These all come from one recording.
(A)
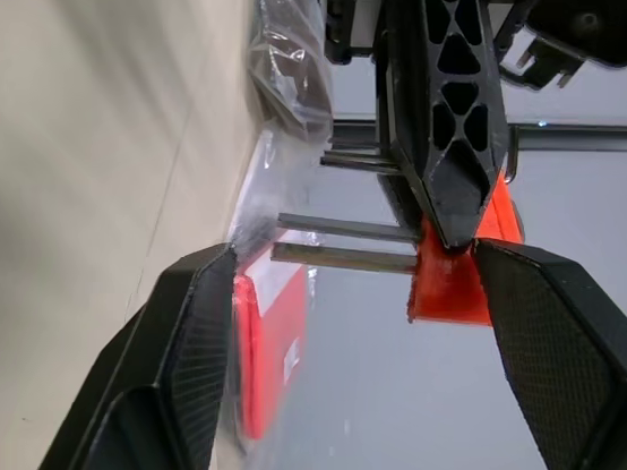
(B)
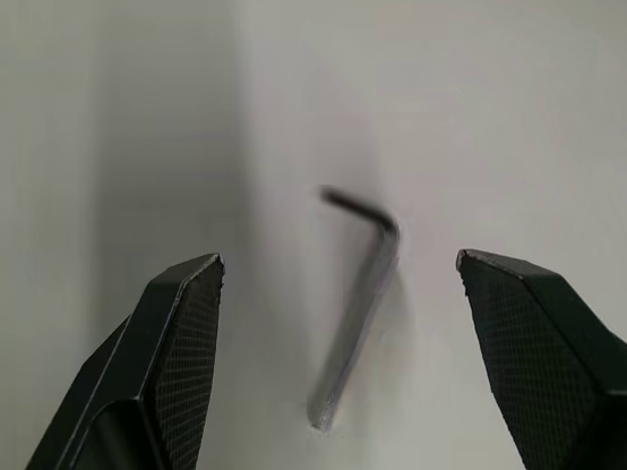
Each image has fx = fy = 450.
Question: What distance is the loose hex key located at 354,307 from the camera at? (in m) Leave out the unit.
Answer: 0.136

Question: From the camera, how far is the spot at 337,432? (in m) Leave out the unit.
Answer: 0.125

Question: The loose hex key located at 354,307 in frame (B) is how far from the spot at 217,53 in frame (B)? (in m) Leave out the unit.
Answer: 0.101

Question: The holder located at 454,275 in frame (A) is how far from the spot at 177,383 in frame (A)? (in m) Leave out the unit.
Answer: 0.073

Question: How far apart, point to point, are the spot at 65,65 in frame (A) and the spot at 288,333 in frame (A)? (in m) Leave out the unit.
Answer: 0.359

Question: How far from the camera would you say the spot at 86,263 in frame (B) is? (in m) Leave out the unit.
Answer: 0.130

